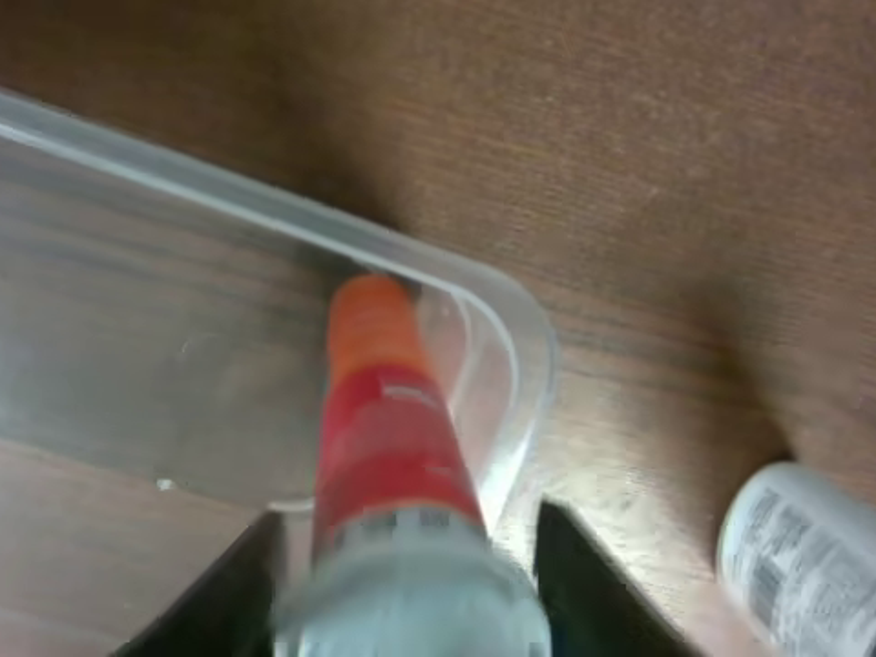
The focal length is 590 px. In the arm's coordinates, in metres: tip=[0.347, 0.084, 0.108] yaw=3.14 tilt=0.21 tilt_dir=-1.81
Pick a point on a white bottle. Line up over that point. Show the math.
White bottle: pixel (844, 590)
Spot straight below the gripper: (372, 350)
Gap right in the picture ≈ 0.141 m
Gap up in the picture ≈ -0.061 m
Picture right, in the arm's axes = (cos(yaw), sin(yaw)) = (cos(3.14), sin(3.14)) = (-1.000, 0.002)
Picture up, in the arm's axes = (-sin(yaw), cos(yaw)) = (-0.002, -1.000)
Move = gap right · picture right + gap up · picture up = 0.141 · (-1.000, 0.002) + (-0.061) · (-0.002, -1.000) = (-0.141, 0.061) m
Goal = tip + move = (0.347, 0.084) + (-0.141, 0.061) = (0.206, 0.145) m
Distance to move = √((-0.141)² + 0.061²) = 0.154 m
Already lined up (within 0.02 m)? 0.154 ≥ 0.02, so no
